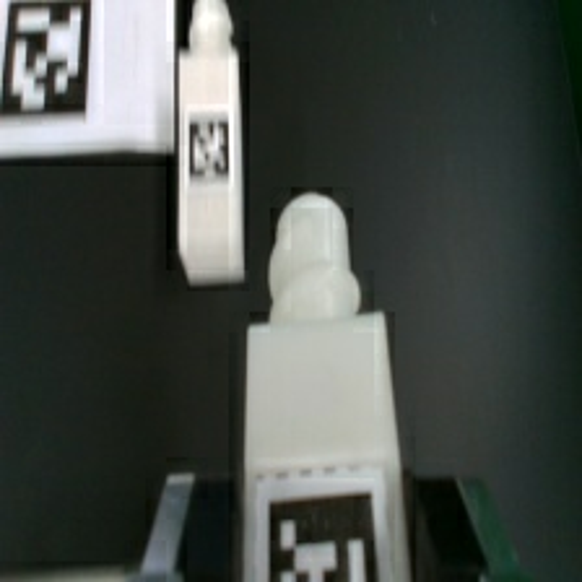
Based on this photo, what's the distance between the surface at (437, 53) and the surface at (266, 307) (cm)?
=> ~14.2 centimeters
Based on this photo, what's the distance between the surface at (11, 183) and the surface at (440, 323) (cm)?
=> ~23.9 centimeters
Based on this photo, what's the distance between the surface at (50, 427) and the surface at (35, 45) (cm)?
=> ~12.5 centimeters
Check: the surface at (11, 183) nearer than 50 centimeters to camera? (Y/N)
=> Y
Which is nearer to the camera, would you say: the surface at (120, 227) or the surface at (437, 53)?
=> The surface at (120, 227)
